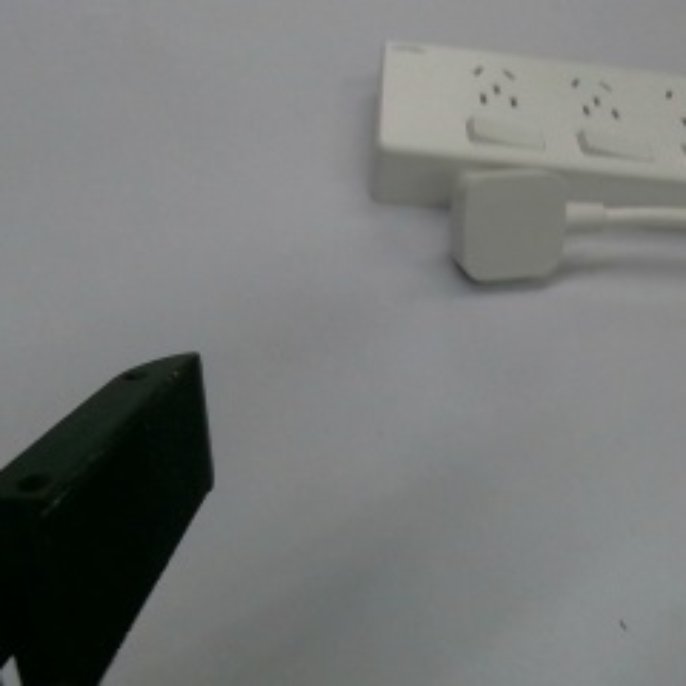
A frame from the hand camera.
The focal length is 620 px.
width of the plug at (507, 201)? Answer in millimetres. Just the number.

38

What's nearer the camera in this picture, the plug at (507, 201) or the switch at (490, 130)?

plug

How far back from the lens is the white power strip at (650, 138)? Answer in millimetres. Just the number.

250

